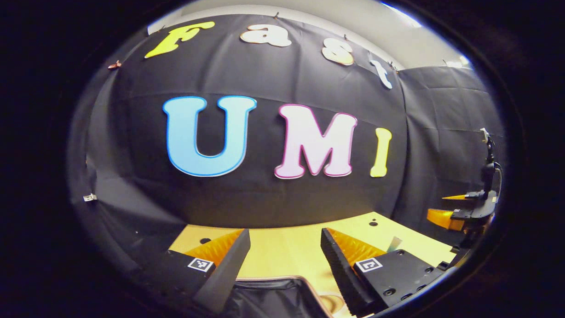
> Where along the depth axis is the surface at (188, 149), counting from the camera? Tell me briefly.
454 millimeters or so.
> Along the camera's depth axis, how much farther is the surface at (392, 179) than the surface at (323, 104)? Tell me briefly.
The surface at (392, 179) sits 162 millimeters further back.
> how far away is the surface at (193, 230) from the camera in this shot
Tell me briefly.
That's 547 millimeters.
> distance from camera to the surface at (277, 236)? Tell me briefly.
Around 594 millimeters.
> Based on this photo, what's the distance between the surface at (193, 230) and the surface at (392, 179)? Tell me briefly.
Straight line: 1178 millimeters.
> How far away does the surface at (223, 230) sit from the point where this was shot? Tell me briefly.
Around 591 millimeters.
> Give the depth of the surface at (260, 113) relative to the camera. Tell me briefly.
Around 523 millimeters.
